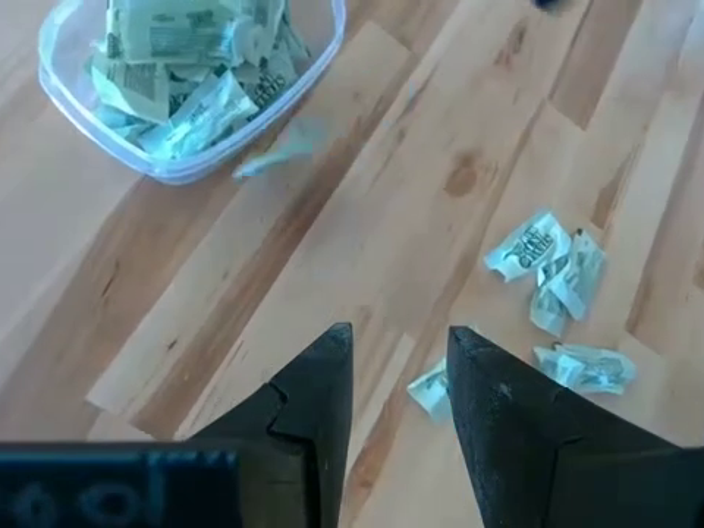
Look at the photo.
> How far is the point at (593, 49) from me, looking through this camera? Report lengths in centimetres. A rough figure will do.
37 centimetres
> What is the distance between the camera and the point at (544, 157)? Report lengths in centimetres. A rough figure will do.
34 centimetres
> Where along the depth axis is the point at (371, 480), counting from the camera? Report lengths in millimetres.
253 millimetres
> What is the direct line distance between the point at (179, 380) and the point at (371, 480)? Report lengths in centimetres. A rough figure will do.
11 centimetres
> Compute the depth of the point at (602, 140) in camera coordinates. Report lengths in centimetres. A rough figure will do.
36 centimetres
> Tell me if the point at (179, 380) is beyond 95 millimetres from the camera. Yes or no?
Yes
